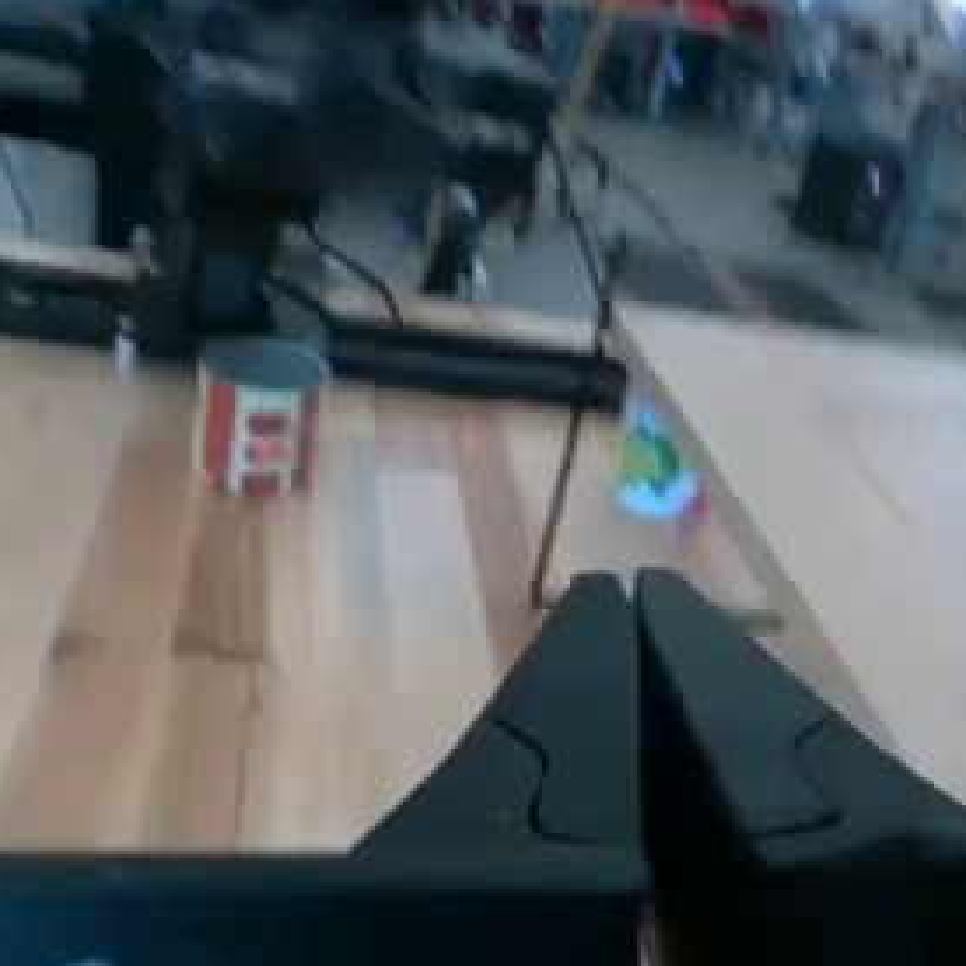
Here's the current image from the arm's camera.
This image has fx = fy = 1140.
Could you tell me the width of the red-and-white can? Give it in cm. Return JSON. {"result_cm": 6.1}
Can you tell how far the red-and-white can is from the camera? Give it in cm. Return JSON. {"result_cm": 55.5}
